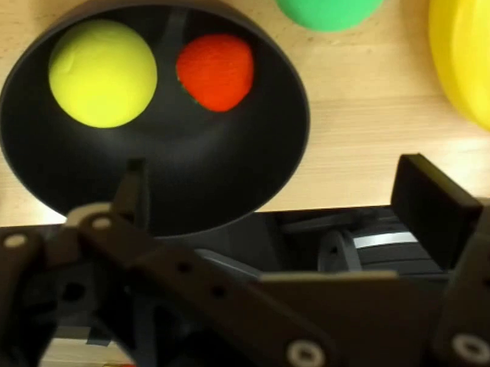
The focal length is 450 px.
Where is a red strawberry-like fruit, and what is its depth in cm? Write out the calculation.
Position in the image: (214, 71)
Endpoints: (215, 34), (215, 111)
Size in the image = 111 - 34 = 77 px
Physical size ≈ 4.4 cm
Depth = focal length × physical size / size in the image = 450 × 4.4 / 77 = 25.7 cm
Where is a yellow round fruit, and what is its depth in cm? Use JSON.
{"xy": [103, 74], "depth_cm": 22.9}
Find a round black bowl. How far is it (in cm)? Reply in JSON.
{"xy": [211, 174], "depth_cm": 31.8}
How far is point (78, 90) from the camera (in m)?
0.233
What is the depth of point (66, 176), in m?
0.296
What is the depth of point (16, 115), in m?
0.249
